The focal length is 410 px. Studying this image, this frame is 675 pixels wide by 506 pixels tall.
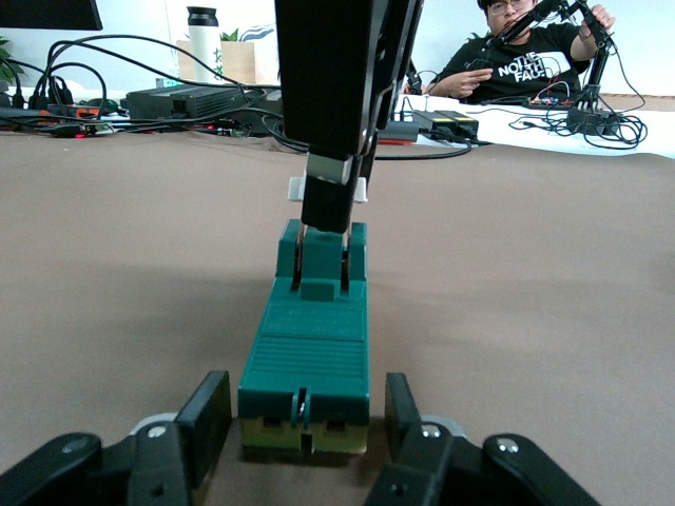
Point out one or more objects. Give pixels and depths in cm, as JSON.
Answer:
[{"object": "load switch", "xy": [307, 364], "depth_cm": 14.2}]

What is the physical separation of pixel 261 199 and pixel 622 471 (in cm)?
32.0

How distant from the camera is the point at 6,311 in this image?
8.38 inches

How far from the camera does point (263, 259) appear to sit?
273mm

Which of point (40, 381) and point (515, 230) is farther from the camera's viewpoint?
point (515, 230)

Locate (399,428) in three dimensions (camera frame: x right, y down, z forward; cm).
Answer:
(1.7, 5.1, 12.2)

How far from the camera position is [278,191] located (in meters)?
0.402

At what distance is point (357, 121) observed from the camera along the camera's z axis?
146 mm

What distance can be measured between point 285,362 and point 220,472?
4.2 cm

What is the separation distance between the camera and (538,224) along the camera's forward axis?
34.2cm

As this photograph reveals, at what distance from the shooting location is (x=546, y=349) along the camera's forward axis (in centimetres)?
19.6

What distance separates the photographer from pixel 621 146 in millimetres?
665

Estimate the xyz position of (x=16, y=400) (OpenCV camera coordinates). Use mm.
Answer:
(-128, 56, 161)

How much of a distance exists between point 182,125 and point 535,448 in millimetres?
670

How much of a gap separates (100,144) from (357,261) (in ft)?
1.726

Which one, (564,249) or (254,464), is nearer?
(254,464)

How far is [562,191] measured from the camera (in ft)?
1.395

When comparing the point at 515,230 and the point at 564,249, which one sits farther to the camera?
the point at 515,230
